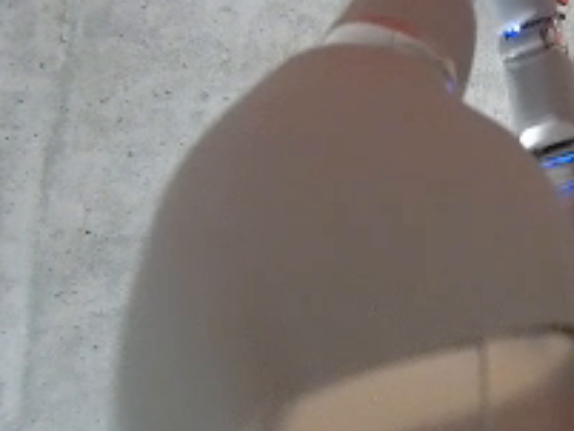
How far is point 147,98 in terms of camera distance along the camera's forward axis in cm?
97.7

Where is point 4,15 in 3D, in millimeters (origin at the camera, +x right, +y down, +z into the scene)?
(-298, -215, 859)

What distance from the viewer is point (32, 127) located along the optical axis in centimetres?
92.0

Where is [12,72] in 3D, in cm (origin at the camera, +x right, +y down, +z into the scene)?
(-29.5, -16.0, 88.5)

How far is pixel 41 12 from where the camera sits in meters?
0.877

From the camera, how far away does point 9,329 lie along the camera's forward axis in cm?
99.6

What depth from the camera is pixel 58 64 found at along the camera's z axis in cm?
90.6

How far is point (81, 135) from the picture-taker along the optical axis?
952 millimetres

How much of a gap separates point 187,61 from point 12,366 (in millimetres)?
419

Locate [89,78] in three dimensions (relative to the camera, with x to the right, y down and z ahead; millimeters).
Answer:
(-230, -166, 931)

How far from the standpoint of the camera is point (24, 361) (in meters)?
1.021

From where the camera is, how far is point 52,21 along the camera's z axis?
0.885 meters

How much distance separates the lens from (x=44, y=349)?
1.032 meters
